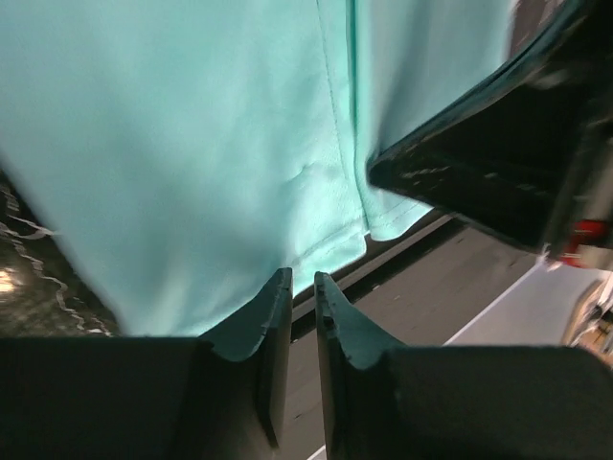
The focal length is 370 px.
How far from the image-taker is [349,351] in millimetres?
73

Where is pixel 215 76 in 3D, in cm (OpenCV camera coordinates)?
(-3.0, -5.1, 12.1)

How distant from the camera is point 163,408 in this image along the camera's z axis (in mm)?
31

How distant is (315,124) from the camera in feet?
0.490

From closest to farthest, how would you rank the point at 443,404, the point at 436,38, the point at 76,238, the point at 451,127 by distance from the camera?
the point at 443,404
the point at 76,238
the point at 451,127
the point at 436,38

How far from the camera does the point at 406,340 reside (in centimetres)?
28.3

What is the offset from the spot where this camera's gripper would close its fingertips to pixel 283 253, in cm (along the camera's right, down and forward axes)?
(-0.9, -1.1, 1.5)

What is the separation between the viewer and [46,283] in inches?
4.68

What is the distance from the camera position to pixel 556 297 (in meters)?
0.516

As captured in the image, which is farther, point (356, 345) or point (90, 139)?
point (90, 139)

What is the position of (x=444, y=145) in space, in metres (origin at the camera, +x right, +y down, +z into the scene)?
(0.054, -0.035, 0.147)

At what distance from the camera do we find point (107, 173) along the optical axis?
11.5 centimetres

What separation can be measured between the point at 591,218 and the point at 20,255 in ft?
0.589

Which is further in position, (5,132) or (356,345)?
(5,132)

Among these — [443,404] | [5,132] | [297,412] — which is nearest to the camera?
[443,404]

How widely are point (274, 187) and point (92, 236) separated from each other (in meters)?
0.067

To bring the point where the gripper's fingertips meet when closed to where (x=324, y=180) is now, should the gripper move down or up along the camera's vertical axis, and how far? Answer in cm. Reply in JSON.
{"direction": "up", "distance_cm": 4.2}

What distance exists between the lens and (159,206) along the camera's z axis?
0.422ft

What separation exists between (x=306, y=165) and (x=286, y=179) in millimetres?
10

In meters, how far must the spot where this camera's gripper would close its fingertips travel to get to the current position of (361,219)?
0.050

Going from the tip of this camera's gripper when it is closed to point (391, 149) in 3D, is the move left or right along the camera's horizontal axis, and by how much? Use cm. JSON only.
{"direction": "right", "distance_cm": 3.9}

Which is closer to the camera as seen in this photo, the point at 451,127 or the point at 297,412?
the point at 451,127

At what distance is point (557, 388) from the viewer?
0.104 ft

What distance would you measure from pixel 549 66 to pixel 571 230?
54 millimetres

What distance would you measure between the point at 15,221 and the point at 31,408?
100 millimetres

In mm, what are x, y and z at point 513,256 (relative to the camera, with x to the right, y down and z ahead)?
(192, 21, 346)
